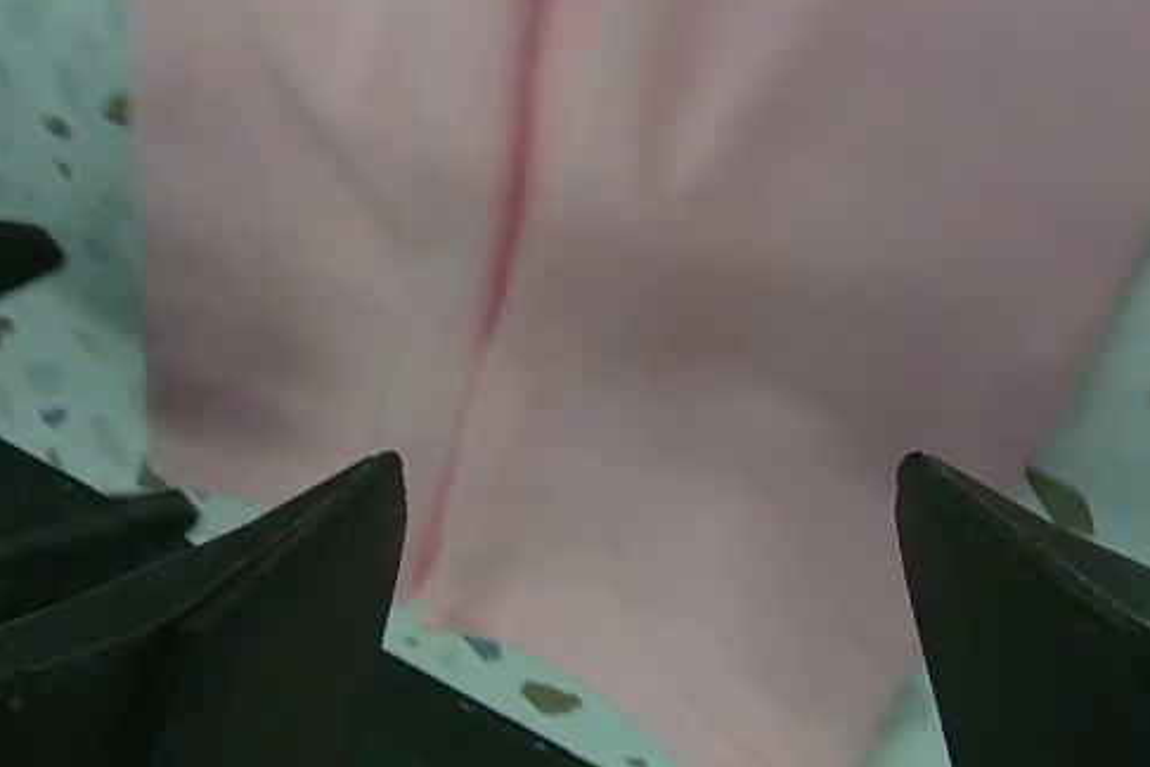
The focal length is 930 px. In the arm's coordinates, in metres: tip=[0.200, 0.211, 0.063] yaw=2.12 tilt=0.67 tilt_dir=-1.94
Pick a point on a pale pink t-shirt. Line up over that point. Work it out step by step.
Pale pink t-shirt: pixel (651, 157)
Where the gripper would land: (760, 374)
Offset right in the picture ~ -0.024 m
Offset up in the picture ~ 0.043 m
Picture right, in the arm's axes = (cos(yaw), sin(yaw)) = (cos(2.12), sin(2.12)) = (-0.522, 0.853)
Picture up, in the arm's axes = (-sin(yaw), cos(yaw)) = (-0.853, -0.522)
Move = offset right * picture right + offset up * picture up = -0.024 * (-0.522, 0.853) + 0.043 * (-0.853, -0.522) = (-0.024, -0.043) m
Target = tip + move = (0.200, 0.211) + (-0.024, -0.043) = (0.176, 0.168) m
Distance to move = sqrt((-0.024)**2 + (-0.043)**2) = 0.049 m
Lined up to begin with (within 0.02 m)? 0.049 >= 0.02, so no
